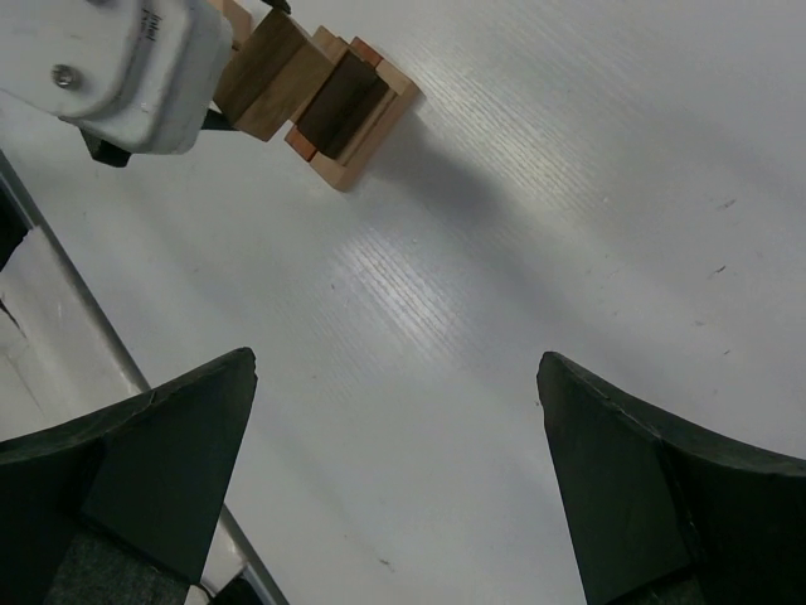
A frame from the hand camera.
Q1. lateral delta fingertips to the block at pixel [278, 69]
(in millimeters)
A1. left by 64 mm

Q2. How far must the jaws travel forward to reach the level of the block at pixel [278, 69] (millimeters)?
A2. roughly 165 mm

